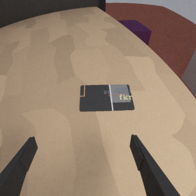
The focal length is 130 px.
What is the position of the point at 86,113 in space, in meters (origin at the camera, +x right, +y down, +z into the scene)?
(-0.018, 0.022, 0.200)

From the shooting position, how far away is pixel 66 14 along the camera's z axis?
1.671 ft

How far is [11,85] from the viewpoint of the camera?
0.771 ft

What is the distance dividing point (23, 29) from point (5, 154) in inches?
18.92

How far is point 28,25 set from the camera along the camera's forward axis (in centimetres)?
45.2

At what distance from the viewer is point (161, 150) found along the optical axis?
6.41 inches

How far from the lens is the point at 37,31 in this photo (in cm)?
39.5

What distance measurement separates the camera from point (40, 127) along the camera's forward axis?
0.598 ft

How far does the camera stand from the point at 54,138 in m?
0.173

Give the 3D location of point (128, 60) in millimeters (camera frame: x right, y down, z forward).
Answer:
(67, -83, 284)

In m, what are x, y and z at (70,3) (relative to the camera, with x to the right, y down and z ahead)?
(-0.127, -0.466, 0.538)

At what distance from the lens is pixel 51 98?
8.50 inches

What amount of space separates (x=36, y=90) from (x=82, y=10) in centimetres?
52.1

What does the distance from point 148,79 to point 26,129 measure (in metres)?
0.232

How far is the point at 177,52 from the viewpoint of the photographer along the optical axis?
6.225 ft

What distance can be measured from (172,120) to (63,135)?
0.169 m

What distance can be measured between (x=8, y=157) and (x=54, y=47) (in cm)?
27.8
